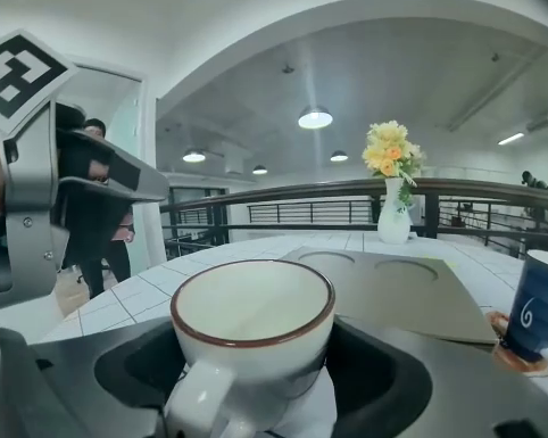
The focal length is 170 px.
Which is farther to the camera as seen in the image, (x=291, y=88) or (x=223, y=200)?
(x=291, y=88)

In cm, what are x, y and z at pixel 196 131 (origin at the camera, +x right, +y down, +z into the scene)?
(-189.4, -223.7, 385.3)

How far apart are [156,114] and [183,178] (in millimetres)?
3346

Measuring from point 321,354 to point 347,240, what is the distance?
0.547 metres

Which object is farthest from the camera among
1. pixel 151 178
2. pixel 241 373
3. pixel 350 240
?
pixel 350 240

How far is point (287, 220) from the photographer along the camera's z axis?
6444mm

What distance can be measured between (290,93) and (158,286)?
3.765m

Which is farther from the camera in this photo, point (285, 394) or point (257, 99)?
point (257, 99)

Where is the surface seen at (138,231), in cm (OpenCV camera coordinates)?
(-124.6, 9.2, 130.3)

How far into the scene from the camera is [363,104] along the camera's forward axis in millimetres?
3254

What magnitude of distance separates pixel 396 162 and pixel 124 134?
213.9 centimetres

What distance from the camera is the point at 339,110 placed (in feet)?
11.675

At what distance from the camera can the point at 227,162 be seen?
4423 mm

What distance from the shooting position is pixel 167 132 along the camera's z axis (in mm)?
3614

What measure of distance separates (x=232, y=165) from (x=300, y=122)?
2613 millimetres

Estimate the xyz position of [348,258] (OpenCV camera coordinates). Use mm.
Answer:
(111, 57, 242)

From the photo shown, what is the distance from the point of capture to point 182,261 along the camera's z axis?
401 millimetres

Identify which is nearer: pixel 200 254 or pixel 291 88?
pixel 200 254

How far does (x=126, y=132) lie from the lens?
50.64 inches

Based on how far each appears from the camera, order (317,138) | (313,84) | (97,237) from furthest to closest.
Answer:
1. (317,138)
2. (313,84)
3. (97,237)

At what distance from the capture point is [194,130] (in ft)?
12.469

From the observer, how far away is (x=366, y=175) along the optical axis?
191.25 inches

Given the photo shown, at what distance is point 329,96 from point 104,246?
408.1 centimetres
